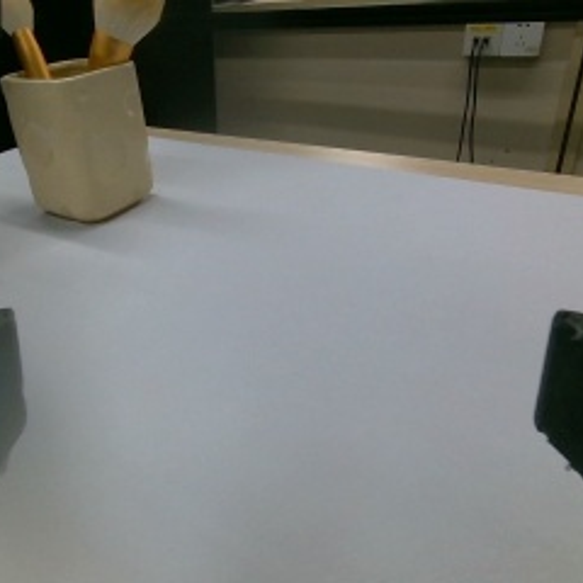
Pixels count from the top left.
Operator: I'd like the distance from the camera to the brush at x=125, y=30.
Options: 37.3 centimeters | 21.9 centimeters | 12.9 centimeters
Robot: 37.3 centimeters
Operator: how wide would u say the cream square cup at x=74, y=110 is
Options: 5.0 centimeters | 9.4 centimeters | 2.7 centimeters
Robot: 9.4 centimeters
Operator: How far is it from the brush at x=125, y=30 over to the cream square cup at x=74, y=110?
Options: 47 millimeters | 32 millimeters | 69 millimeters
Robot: 69 millimeters
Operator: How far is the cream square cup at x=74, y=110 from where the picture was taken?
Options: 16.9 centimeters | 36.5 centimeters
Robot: 36.5 centimeters
